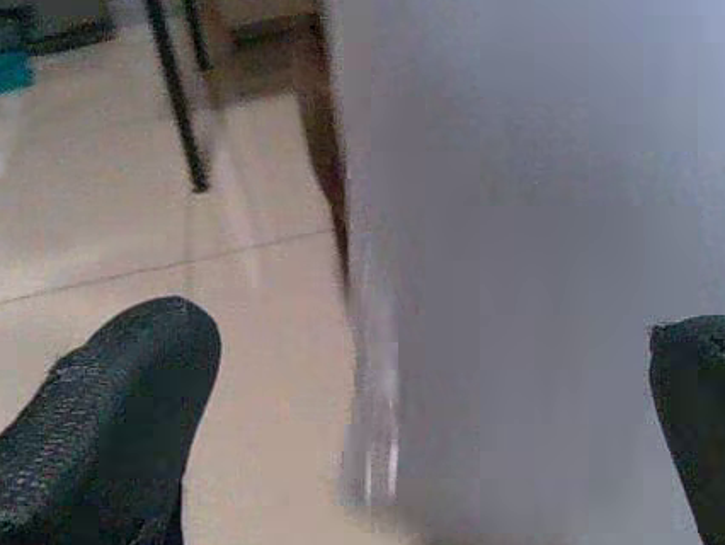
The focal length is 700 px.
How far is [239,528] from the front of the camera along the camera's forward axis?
0.638m

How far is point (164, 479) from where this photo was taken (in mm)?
83

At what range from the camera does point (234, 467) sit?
0.689 m

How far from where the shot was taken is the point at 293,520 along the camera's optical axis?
639mm

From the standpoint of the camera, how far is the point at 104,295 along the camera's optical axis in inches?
36.71

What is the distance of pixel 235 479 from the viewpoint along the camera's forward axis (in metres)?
0.679

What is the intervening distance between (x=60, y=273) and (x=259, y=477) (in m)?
0.491

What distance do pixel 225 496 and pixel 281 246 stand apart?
394mm

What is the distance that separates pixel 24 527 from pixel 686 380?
0.079 meters

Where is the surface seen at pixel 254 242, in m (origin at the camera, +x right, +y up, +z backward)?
(-0.151, 0.042, -0.982)

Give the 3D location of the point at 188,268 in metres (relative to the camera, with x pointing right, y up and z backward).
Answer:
(-0.238, 0.006, -0.958)

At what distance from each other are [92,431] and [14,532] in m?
0.011

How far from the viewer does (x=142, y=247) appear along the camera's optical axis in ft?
3.314

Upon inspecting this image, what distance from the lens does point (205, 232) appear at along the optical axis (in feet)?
3.353

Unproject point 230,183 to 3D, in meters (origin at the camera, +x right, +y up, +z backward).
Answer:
(-0.211, 0.144, -1.127)

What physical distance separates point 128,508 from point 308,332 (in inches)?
29.74

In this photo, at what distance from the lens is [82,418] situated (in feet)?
0.220
